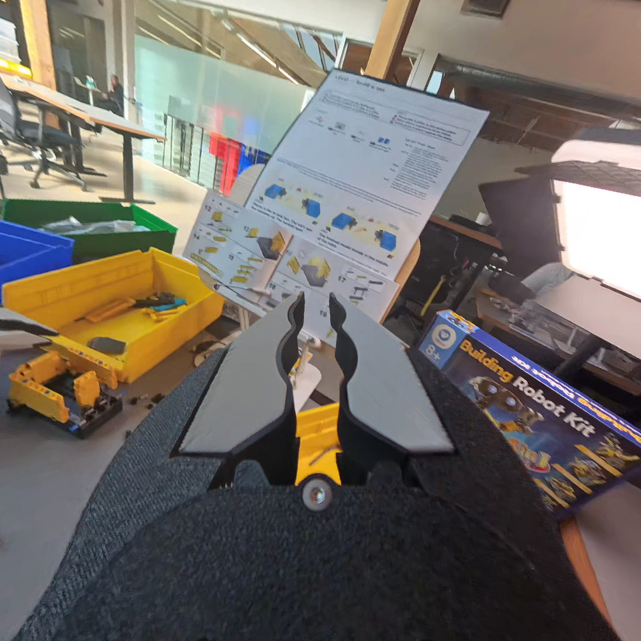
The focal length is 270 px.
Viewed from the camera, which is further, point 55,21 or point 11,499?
point 55,21

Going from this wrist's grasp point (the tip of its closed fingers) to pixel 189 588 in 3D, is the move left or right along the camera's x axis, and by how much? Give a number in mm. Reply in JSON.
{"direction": "left", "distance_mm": 20}

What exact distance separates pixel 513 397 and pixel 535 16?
3973 mm

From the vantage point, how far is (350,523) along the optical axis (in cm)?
4.8

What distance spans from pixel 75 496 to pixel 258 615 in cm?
40.3

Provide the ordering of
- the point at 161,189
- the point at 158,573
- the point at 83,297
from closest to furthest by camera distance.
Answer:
the point at 158,573
the point at 83,297
the point at 161,189

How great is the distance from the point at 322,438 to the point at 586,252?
46.8cm

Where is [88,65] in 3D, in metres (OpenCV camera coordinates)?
(-4.040, -4.435, 4.686)

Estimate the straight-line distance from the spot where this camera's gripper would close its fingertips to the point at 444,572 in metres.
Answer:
0.124

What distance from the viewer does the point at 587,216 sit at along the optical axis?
319 millimetres

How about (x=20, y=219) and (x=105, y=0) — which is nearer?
(x=20, y=219)

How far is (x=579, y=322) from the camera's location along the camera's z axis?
0.411 metres

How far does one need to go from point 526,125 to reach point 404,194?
14.174ft

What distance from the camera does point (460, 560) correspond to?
0.043 metres

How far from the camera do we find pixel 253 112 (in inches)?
158.98

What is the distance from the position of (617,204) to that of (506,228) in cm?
13.3

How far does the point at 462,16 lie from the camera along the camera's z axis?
106.42 inches

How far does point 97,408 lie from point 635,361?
2259 mm

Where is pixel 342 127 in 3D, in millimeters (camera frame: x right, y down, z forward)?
(37, -324, 452)

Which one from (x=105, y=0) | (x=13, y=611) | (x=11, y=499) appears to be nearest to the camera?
(x=13, y=611)

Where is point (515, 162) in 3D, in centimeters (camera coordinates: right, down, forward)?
(223.6, -180.8, 308.2)

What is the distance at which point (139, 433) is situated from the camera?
0.217ft

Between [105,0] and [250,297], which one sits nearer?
[250,297]

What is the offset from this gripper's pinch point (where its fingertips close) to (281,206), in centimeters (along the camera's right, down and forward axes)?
(-6.4, -17.5, 29.3)

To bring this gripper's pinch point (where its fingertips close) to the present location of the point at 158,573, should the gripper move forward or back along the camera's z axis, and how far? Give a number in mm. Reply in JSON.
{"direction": "back", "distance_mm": 111}

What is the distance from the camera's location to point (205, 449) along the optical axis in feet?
0.208

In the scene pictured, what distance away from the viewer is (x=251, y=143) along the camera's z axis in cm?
423.5
